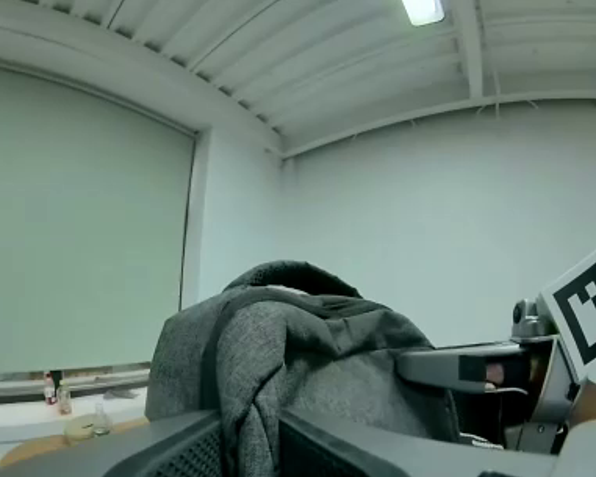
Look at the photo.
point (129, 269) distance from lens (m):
1.6
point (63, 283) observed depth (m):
1.1
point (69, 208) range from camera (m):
1.3
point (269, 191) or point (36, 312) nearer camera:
point (36, 312)
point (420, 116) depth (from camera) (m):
2.5
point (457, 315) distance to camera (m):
2.0
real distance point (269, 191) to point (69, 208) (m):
2.2
